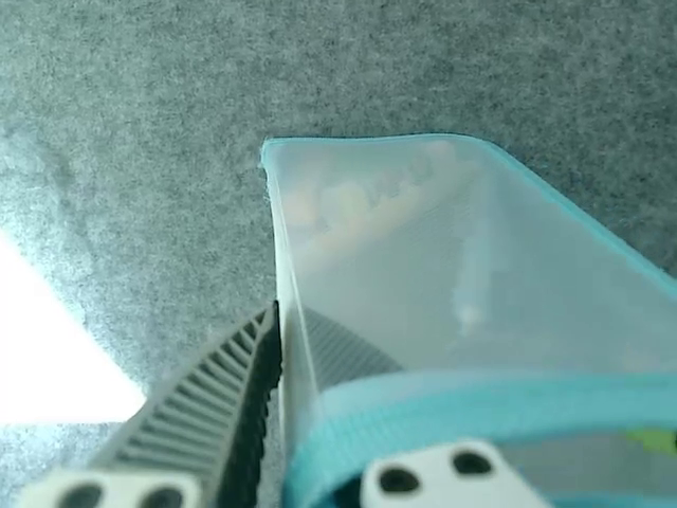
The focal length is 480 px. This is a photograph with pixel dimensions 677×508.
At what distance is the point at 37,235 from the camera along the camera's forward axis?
0.262 metres

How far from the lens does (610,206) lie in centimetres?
24.9

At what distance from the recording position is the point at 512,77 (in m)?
0.250

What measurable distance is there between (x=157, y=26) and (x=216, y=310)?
6.14 inches

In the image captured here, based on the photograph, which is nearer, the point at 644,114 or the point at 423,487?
the point at 423,487

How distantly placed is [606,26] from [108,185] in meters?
0.276

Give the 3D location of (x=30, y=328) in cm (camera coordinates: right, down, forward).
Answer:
(-16.9, 3.9, 26.3)

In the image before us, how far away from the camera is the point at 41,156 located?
0.262 m

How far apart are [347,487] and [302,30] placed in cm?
23.8

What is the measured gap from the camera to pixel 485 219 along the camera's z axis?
23.2 centimetres

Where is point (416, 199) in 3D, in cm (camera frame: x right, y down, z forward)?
(3.9, -2.9, 23.7)

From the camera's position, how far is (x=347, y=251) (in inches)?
8.47

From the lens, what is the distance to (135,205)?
0.853 feet

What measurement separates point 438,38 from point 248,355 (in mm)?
209

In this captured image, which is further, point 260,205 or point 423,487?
point 260,205

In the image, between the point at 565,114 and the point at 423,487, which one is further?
the point at 565,114

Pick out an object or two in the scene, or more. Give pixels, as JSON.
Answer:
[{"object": "pouch", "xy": [444, 275]}]

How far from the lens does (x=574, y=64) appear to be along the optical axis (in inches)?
9.79
